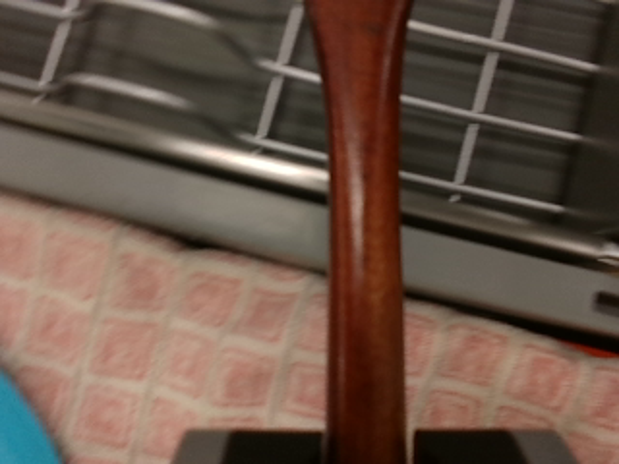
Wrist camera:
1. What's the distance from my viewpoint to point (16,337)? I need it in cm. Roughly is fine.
I'd estimate 19 cm.
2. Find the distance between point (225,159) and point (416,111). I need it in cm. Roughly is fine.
Somewhere around 12 cm.
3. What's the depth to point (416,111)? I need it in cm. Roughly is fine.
Roughly 26 cm.
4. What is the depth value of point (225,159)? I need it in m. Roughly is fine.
I'd say 0.17 m.
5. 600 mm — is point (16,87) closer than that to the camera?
yes
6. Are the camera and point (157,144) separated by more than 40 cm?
no
